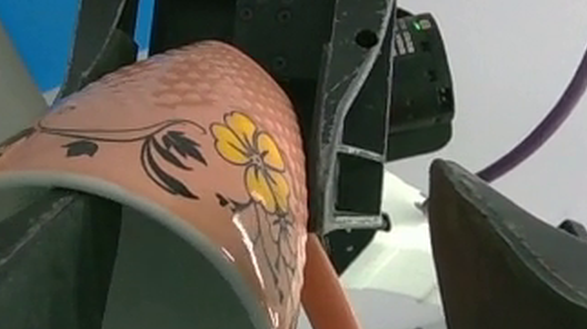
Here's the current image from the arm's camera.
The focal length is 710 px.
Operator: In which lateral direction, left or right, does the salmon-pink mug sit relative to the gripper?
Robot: left
